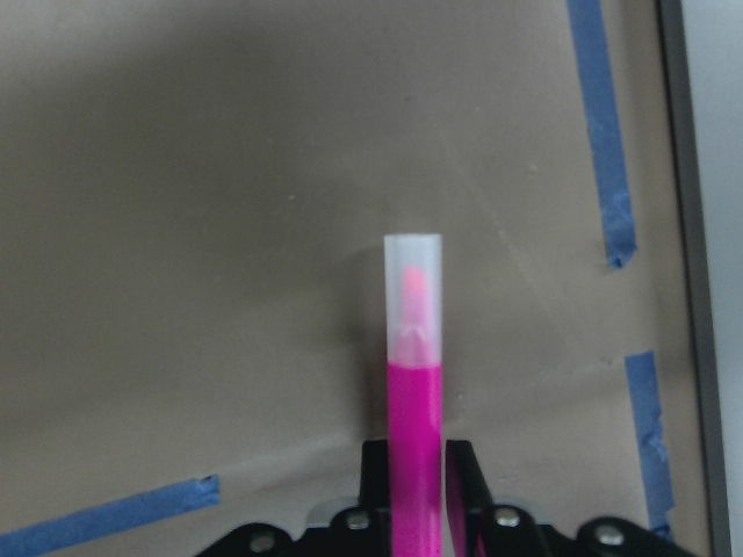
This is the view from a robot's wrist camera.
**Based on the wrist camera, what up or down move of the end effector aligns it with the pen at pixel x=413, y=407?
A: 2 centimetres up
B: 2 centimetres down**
A

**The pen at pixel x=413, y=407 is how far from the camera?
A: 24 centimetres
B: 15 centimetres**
B

